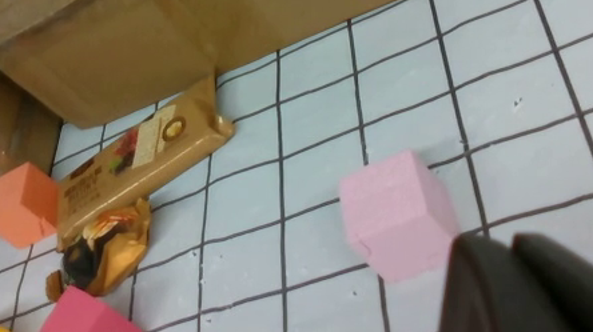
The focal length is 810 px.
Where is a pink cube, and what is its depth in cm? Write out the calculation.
Pixel: (398, 214)
Endpoints: (379, 161), (417, 275)
Apparent size = sqrt((417 - 379)^2 + (275 - 161)^2) = 120 px
True size ≈ 5.1 cm
Depth = focal length * true size / apparent size = 810 * 5.1 / 120 = 34.4 cm
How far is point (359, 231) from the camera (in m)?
0.34
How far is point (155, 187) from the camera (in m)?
0.48
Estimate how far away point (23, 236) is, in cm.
52.8
